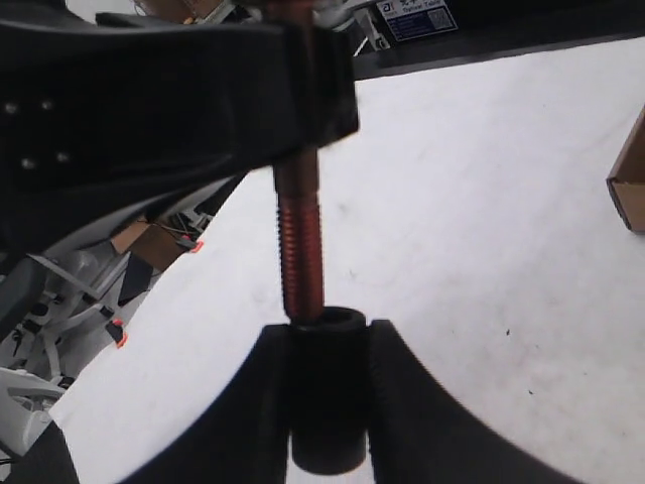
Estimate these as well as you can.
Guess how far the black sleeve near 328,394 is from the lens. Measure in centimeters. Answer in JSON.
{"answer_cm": 11}
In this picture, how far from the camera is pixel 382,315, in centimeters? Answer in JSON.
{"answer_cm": 40}
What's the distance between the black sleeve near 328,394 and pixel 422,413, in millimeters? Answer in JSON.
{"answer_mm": 30}
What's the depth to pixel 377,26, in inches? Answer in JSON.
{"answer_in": 29}
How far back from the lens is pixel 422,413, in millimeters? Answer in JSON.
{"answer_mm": 82}
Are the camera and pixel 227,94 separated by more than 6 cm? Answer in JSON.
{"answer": true}
